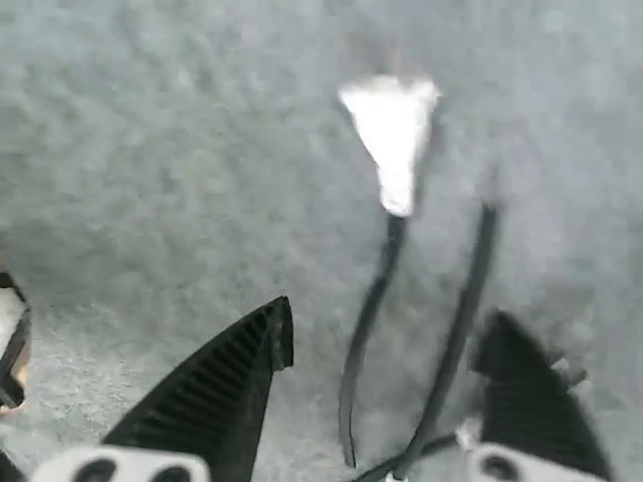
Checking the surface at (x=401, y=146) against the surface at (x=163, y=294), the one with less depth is the surface at (x=401, y=146).
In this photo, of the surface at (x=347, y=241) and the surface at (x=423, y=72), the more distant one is the surface at (x=347, y=241).
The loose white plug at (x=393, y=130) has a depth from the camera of 137 millimeters.
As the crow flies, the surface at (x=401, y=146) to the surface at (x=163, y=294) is 106 millimeters.
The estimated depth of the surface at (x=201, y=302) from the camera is 174 millimeters.
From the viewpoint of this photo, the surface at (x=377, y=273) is 159 millimeters away.
